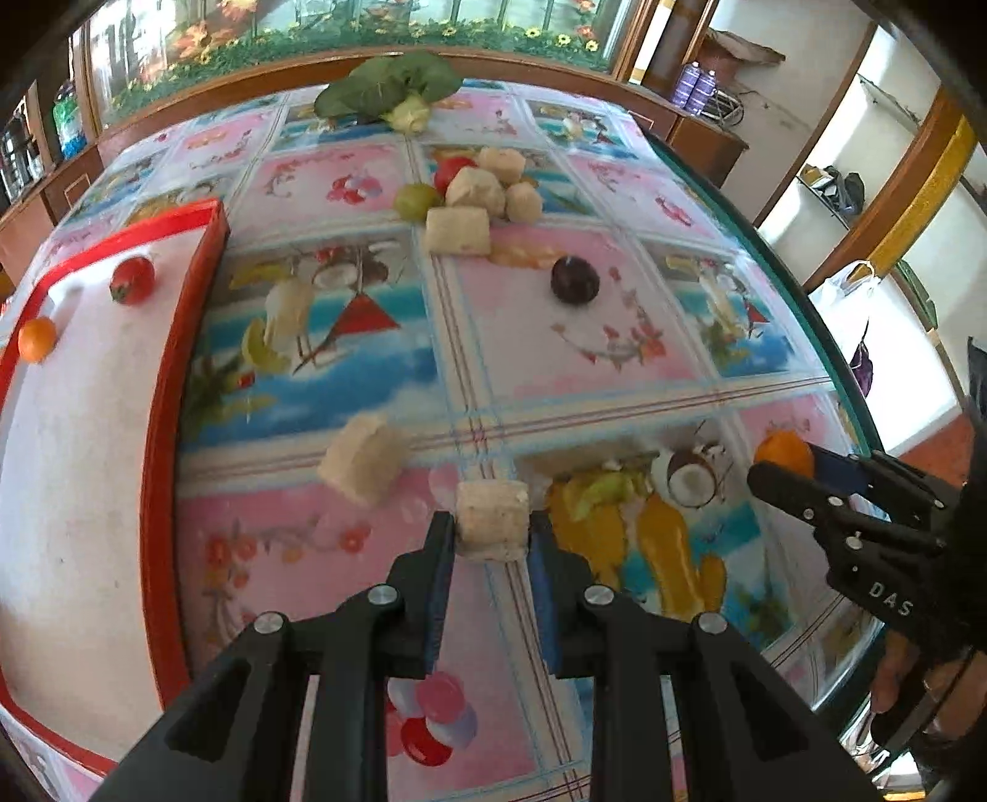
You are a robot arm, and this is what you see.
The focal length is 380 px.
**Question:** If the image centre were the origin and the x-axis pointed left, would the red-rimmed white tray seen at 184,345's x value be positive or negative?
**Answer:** positive

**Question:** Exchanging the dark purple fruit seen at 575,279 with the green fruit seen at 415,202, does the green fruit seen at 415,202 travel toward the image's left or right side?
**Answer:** right

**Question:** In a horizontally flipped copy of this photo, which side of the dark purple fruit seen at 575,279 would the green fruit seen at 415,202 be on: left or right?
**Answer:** right

